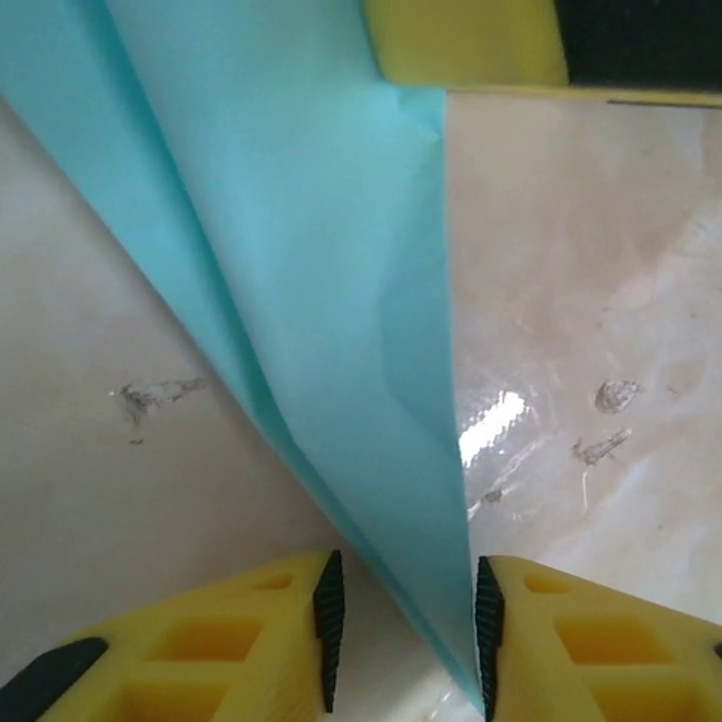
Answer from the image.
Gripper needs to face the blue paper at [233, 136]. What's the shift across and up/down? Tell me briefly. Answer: Move the gripper 1.0 in to the left and 2.6 in up.
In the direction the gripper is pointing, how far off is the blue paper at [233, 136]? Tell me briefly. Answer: About 0.6 in, forward only.
